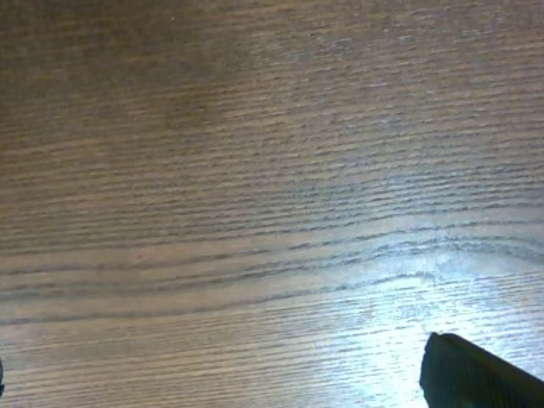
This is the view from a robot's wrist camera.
[request] is pixel (x=515, y=323) nearer to camera compared to pixel (x=221, y=98)
(a) No (b) Yes
[reply] (a)
[request] is pixel (x=134, y=16) nearer to camera compared to pixel (x=126, y=345)
(a) Yes (b) No
[reply] (a)
[request] how far apart pixel (x=221, y=98) and pixel (x=515, y=323)
(a) 5.8 cm (b) 23.0 cm (c) 14.5 cm (d) 9.2 cm
[reply] (c)
[request] does pixel (x=457, y=30) sit further than 20 cm away from the lens
(a) No (b) Yes
[reply] (a)
[request] Straight-line distance, pixel (x=171, y=161) to pixel (x=457, y=30)?
(a) 6.6 cm (b) 17.6 cm (c) 28.7 cm (d) 10.7 cm
[reply] (d)
[request] what depth is pixel (x=221, y=104) at
(a) 9.8 cm (b) 15.4 cm
[reply] (b)
[request] How far is pixel (x=126, y=345) away from pixel (x=221, y=104)?
(a) 35.5 cm (b) 15.2 cm (c) 23.2 cm (d) 9.9 cm
[reply] (d)
